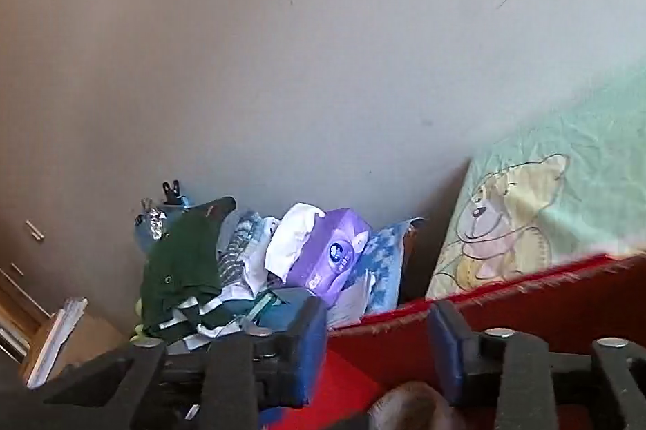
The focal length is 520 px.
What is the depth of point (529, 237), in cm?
48.6
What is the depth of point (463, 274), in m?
0.52
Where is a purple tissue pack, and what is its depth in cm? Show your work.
Pixel: (323, 265)
Edge pixels: (306, 240), (353, 265)
Size in pixels = sqrt((353 - 306)^2 + (265 - 240)^2) = 53 px
True size ≈ 7.9 cm
Depth = focal length * true size / size in pixels = 520 * 7.9 / 53 = 77.5 cm
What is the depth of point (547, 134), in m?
0.60
